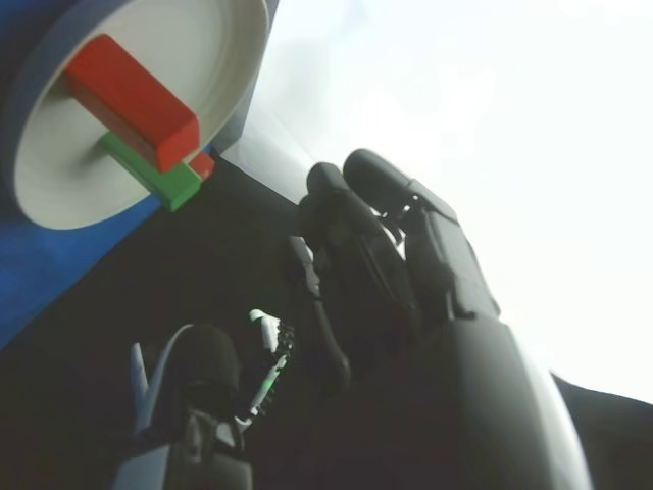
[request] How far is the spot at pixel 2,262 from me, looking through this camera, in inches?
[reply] Maybe 9.0 in.
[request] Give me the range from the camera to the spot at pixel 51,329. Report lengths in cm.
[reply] 33.2 cm.
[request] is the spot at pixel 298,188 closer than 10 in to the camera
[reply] No.
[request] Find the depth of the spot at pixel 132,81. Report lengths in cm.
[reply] The camera is 15.8 cm from the spot at pixel 132,81.
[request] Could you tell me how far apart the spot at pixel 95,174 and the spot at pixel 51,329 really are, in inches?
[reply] They're about 7.9 in apart.
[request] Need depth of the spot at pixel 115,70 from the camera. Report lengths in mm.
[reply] I'd say 156 mm.
